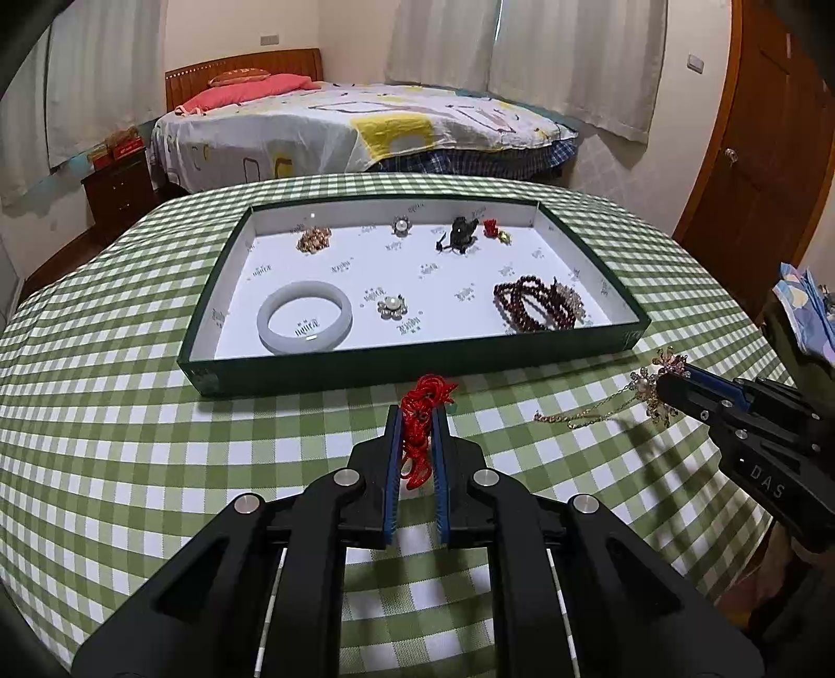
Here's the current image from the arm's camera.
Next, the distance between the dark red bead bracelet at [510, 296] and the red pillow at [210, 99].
About 2.16 m.
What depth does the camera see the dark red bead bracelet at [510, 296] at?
About 0.26 m.
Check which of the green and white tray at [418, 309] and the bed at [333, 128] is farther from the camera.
The bed.
